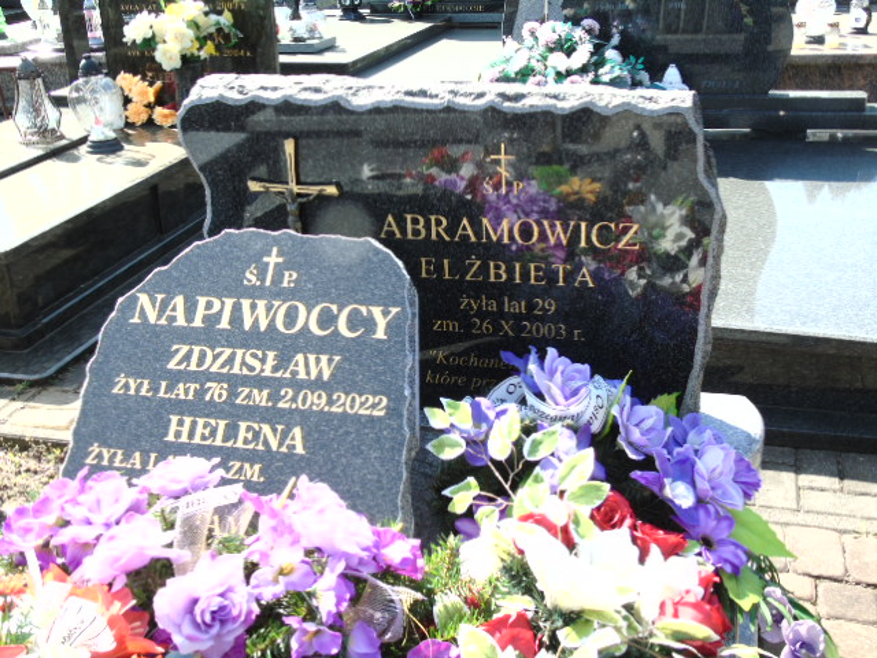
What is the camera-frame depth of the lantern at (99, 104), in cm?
382.0
